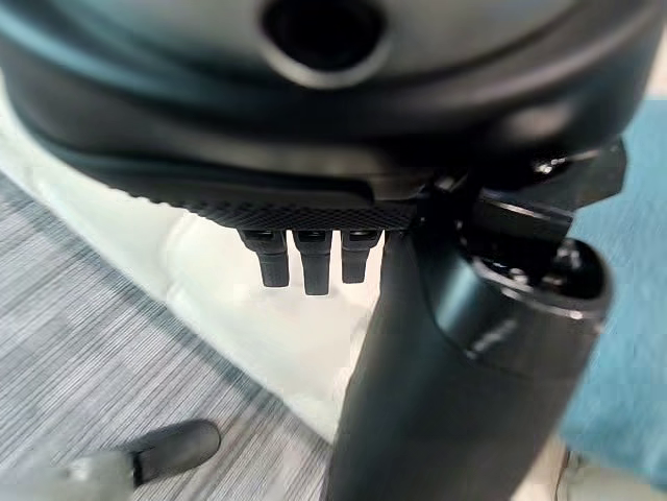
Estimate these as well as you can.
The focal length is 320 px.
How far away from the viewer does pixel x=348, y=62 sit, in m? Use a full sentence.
Pixel x=348, y=62 is at a depth of 0.046 metres.

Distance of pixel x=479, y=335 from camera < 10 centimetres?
Yes

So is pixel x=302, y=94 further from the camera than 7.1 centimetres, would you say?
No

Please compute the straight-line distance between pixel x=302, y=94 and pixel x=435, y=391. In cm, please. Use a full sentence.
The straight-line distance between pixel x=302, y=94 and pixel x=435, y=391 is 6.5 centimetres.

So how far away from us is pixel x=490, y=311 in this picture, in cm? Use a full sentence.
From the lens, pixel x=490, y=311 is about 6.1 centimetres away.

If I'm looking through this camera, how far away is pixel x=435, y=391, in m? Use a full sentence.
Pixel x=435, y=391 has a depth from the camera of 0.071 metres.

